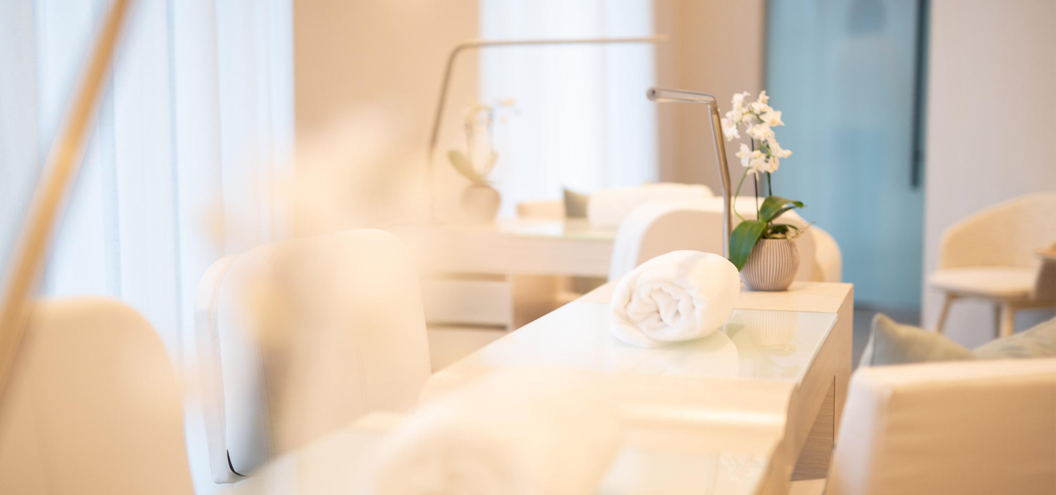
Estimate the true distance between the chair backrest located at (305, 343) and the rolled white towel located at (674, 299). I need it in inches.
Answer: Close to 23.7 inches.
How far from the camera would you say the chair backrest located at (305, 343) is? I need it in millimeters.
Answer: Somewhere near 1855 millimeters.
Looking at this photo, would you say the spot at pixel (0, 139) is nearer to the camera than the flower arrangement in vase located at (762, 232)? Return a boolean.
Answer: True
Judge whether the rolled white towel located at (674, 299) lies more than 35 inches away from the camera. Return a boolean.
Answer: True
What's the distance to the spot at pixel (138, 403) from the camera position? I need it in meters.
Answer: Approximately 1.485 meters.
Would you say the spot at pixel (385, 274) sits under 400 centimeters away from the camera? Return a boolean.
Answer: True
